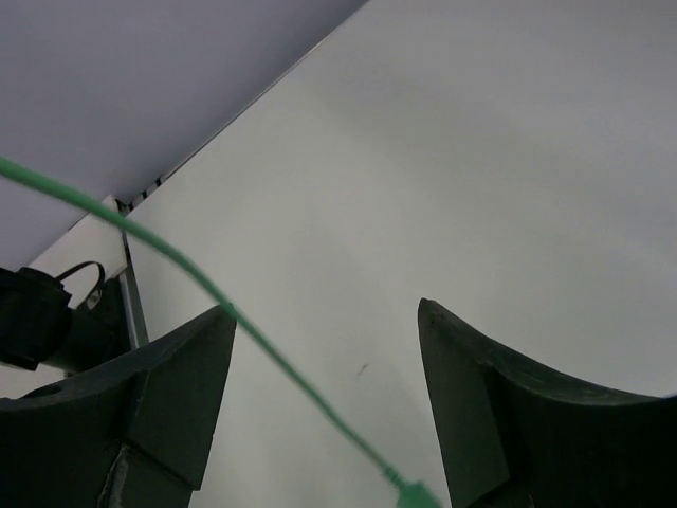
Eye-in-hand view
depth of the surface at (3, 331) (inches) = 14.3
the surface at (197, 331) depth (from camera) (inches) = 4.5
camera-to-surface at (85, 76) distance (inches) = 21.5
